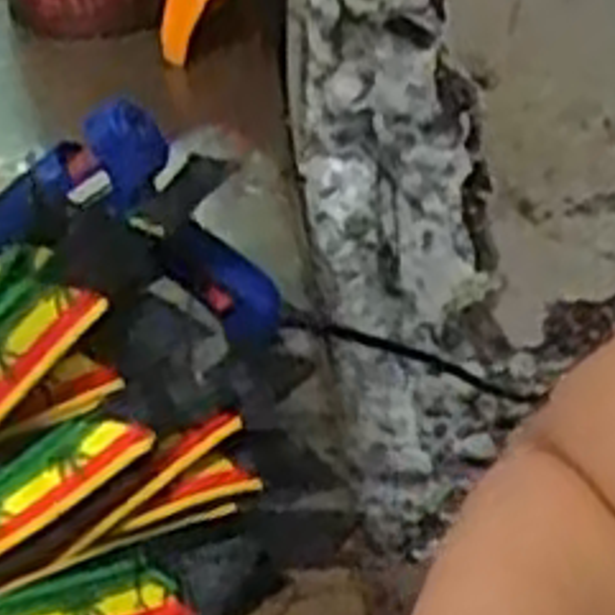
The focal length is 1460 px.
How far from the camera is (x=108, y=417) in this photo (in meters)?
0.472

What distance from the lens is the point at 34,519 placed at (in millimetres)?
448

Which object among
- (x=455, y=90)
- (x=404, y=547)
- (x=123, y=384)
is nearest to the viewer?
(x=123, y=384)

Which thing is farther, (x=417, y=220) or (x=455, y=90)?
(x=417, y=220)

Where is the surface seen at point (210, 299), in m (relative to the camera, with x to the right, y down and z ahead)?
(-0.038, -0.003, 0.574)

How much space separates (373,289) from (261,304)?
0.131 metres

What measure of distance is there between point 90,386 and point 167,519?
0.056m

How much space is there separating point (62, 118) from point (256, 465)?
39.6cm

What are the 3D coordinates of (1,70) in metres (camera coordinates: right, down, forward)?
(-0.175, -0.135, 0.841)

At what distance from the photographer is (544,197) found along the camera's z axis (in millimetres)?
612

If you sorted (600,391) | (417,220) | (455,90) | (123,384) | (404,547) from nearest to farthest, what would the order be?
(600,391) → (123,384) → (455,90) → (417,220) → (404,547)

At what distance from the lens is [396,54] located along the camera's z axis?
589mm

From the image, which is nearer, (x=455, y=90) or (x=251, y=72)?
(x=455, y=90)

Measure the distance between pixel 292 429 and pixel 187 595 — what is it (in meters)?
0.081

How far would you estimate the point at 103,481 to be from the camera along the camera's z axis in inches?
18.15

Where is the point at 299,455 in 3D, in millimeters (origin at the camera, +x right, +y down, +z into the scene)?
(-3, 52, 510)

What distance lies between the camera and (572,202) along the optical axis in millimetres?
613

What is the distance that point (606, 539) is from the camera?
36.8 cm

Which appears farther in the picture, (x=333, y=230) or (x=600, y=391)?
(x=333, y=230)

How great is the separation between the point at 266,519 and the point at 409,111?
0.205m

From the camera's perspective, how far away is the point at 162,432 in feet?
1.552

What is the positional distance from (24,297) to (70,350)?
27 millimetres

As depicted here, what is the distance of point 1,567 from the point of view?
437mm
